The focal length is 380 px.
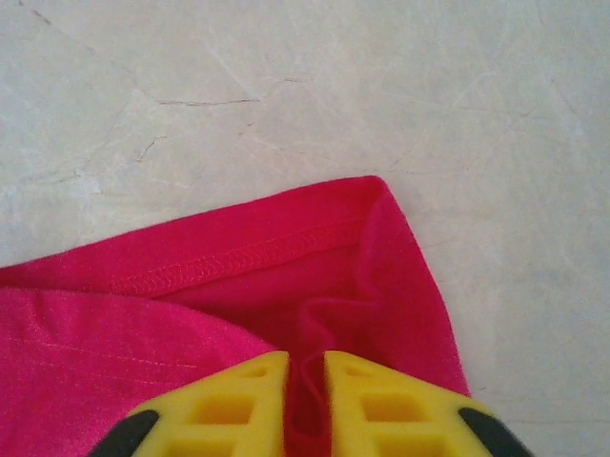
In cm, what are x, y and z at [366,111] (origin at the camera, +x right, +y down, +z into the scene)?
(2.3, -4.0, 12.8)

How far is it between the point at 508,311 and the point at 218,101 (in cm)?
12.0

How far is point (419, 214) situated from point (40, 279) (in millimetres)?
133

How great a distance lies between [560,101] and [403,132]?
0.172 ft

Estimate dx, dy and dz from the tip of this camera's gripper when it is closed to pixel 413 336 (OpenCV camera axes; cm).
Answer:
(3.3, -0.3, 2.1)

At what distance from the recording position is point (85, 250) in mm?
130

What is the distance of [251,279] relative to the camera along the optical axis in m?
0.12

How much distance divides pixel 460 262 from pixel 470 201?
0.067 feet

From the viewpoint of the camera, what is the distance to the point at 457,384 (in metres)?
0.11

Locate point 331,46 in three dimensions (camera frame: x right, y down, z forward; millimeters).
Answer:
(11, -64, 131)

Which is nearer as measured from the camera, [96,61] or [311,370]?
[311,370]

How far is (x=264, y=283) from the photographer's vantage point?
4.78 inches

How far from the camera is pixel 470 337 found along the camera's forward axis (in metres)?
0.12

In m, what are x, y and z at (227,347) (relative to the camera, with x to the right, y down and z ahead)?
(-0.023, 0.037, 0.117)

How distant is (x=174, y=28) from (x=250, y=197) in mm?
70

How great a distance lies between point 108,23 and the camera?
5.45 inches

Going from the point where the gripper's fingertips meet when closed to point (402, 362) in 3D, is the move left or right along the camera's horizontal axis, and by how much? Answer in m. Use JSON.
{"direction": "right", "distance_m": 0.029}

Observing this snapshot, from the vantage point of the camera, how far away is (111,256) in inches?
5.06

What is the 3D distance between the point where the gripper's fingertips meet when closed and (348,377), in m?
0.02

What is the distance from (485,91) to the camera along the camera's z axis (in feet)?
0.41

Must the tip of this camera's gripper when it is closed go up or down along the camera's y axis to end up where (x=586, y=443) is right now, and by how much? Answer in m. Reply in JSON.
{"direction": "down", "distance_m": 0.030}

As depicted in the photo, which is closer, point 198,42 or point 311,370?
point 311,370

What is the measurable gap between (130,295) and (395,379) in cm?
9.2

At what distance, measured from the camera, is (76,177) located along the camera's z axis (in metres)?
0.14
